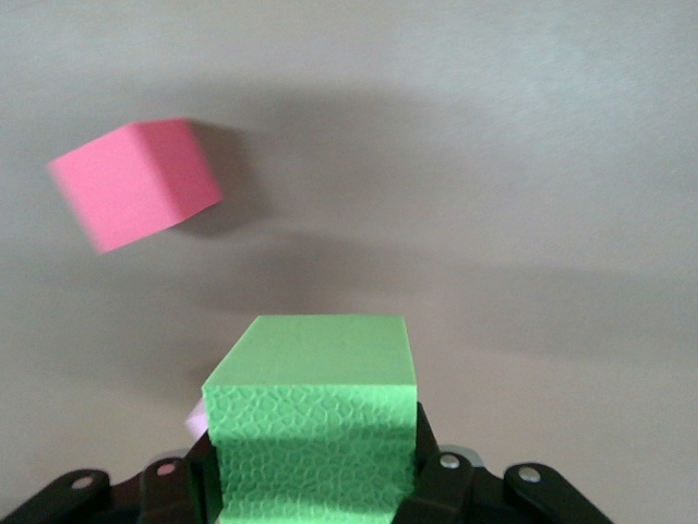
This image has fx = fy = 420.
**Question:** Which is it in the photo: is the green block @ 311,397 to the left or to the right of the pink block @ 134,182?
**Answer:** right

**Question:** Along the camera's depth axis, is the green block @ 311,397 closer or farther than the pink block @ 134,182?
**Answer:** closer

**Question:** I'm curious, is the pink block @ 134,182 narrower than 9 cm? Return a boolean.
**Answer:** true

